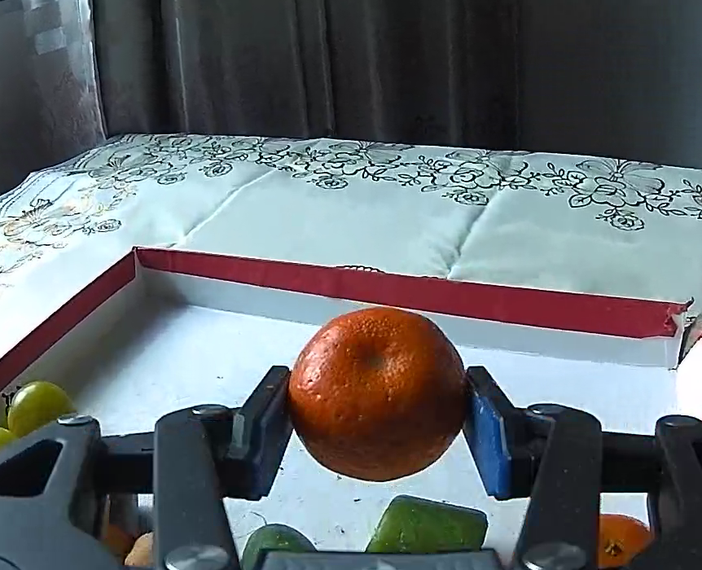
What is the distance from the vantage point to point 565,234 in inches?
15.89

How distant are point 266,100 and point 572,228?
0.57 meters

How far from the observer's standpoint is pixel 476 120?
1.24 m

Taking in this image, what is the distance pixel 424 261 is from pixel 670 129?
0.86 meters

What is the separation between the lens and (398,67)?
40.24 inches

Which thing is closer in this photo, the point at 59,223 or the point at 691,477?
the point at 691,477

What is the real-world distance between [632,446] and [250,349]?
252mm

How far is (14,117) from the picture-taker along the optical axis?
0.79 metres

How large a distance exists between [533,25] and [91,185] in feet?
3.12

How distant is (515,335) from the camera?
292 millimetres

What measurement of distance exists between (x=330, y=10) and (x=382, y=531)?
84.9 centimetres

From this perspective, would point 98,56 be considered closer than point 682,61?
Yes

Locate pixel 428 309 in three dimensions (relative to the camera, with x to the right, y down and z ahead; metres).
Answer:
(0.039, 0.013, 0.306)

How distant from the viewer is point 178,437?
8.9 cm

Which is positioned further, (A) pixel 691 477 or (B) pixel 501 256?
(B) pixel 501 256

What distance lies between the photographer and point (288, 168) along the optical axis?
1.830 feet

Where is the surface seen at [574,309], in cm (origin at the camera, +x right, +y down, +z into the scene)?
(10.6, 1.3, 27.8)

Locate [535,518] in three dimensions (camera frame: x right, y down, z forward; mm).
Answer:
(21, 28, 66)

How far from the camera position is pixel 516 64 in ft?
3.91

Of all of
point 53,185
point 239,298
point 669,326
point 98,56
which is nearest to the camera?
point 669,326

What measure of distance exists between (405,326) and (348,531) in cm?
12.6

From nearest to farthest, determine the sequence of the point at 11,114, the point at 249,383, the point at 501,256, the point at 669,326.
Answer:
the point at 669,326, the point at 249,383, the point at 501,256, the point at 11,114

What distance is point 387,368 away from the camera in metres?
0.12
